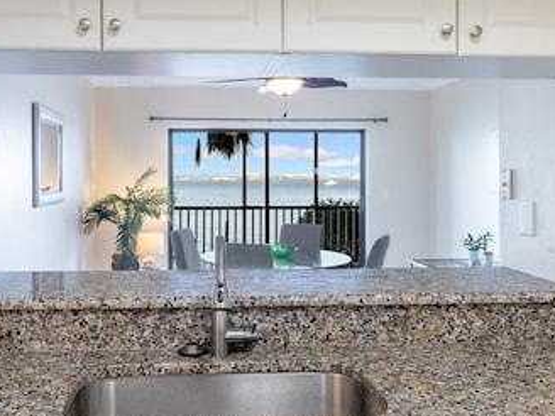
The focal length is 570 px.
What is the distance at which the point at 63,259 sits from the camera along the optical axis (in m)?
4.67

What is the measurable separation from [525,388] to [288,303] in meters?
0.60

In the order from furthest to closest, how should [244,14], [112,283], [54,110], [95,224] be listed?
1. [95,224]
2. [54,110]
3. [112,283]
4. [244,14]

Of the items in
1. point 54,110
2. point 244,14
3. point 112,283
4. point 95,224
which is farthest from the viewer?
point 95,224

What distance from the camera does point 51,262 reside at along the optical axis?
4.29m

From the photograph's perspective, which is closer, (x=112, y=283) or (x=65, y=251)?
(x=112, y=283)

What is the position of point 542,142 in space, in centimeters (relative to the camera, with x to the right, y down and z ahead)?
(85, -21, 194)

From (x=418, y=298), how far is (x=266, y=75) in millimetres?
813

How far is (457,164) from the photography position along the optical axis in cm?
595

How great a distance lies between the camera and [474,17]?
1.49 metres

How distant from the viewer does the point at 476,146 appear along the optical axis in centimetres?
550

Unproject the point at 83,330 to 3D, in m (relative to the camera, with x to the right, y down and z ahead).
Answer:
(-0.53, 0.34, 1.53)

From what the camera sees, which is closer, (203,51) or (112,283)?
(203,51)

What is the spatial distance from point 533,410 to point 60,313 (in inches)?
45.4

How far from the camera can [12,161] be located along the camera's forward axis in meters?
3.19

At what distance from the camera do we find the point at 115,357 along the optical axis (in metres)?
1.47

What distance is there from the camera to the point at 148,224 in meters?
6.09

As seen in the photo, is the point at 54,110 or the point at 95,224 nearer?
the point at 54,110

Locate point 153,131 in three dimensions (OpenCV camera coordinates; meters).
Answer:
(-1.39, -0.86, 6.24)

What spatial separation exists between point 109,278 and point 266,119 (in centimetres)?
475

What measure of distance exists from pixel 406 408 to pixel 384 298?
468mm

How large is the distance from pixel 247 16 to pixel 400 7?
0.38m

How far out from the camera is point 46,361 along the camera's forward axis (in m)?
1.43
